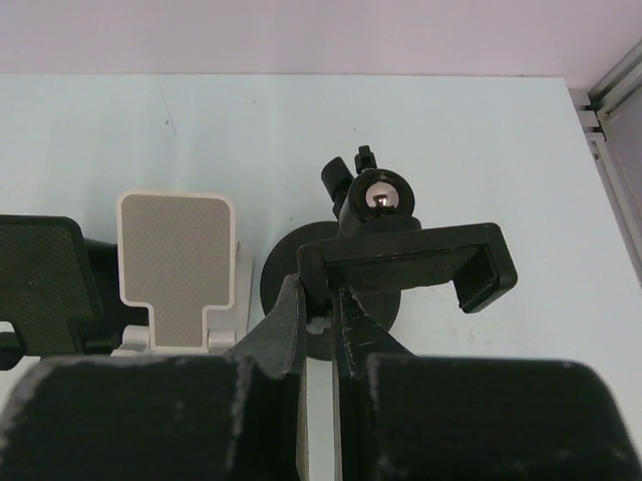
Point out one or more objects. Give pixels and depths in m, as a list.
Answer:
- plain black clamp stand (401, 263): 0.129 m
- white stand (176, 256): 0.217 m

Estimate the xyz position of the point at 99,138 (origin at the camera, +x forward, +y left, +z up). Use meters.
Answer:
(0.353, 0.205, 0.095)

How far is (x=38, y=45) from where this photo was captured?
1.122 ft

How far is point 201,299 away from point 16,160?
0.250 meters

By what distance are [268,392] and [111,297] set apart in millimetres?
242

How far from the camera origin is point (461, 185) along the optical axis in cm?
36.6

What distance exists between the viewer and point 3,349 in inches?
9.08

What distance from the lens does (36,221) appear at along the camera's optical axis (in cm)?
19.2

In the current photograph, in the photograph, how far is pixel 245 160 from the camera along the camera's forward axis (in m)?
0.357

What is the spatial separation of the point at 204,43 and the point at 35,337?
27.5 centimetres

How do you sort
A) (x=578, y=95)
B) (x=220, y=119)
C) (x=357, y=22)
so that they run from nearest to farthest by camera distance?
1. (x=357, y=22)
2. (x=220, y=119)
3. (x=578, y=95)

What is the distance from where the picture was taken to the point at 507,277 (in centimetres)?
12.3

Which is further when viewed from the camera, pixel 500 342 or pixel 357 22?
pixel 357 22

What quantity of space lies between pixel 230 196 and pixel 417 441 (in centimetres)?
32.9

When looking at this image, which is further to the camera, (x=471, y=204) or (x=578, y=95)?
(x=578, y=95)

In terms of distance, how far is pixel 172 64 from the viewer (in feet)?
1.227

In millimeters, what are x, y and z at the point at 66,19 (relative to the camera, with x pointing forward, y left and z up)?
(320, 213, 185)

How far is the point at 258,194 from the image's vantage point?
0.345 m
